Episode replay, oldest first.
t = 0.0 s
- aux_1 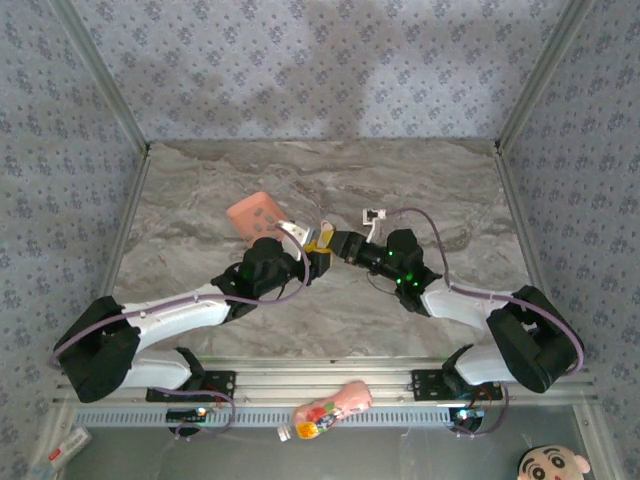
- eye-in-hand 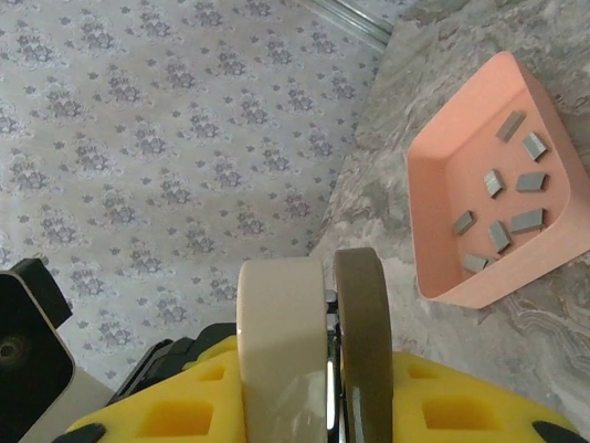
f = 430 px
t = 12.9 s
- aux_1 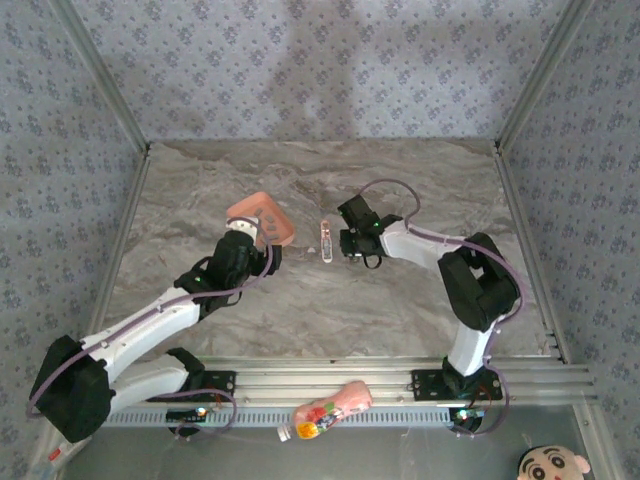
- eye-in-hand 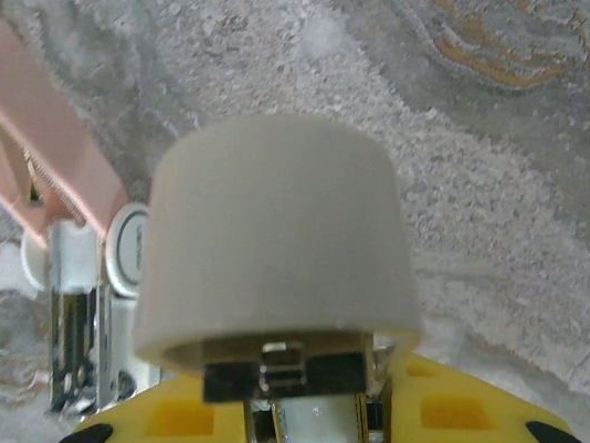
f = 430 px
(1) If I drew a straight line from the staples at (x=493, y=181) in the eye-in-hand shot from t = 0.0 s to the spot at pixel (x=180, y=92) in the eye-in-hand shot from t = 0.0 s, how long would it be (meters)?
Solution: Around 0.520 metres.
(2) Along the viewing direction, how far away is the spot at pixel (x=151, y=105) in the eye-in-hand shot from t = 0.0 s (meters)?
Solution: Depth: 0.678 metres.
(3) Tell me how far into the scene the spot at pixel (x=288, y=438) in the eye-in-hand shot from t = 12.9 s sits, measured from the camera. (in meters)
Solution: The depth is 0.070 metres.
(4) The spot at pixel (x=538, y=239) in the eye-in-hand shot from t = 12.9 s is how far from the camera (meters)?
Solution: I'd estimate 0.116 metres.
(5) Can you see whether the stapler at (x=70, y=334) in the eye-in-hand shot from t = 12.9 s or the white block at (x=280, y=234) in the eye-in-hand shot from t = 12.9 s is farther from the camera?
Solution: The stapler is the farther one.
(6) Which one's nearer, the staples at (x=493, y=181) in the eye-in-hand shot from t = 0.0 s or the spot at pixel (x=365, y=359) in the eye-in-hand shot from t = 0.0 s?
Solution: the spot at pixel (x=365, y=359) in the eye-in-hand shot from t = 0.0 s
